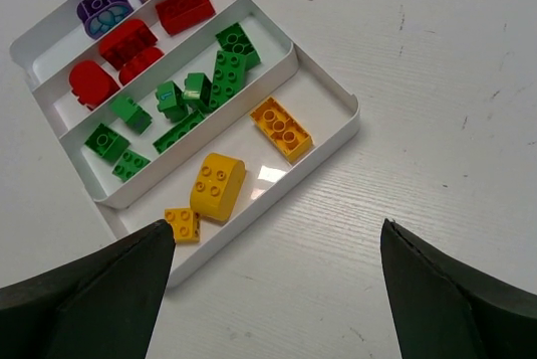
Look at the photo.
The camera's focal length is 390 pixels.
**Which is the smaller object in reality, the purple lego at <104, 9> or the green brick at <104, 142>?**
the green brick

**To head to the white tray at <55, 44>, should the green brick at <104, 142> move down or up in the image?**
up

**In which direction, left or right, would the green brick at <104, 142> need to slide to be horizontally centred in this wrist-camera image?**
right

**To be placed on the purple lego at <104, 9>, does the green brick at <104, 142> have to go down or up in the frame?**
up

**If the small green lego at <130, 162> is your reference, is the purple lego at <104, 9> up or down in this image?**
up

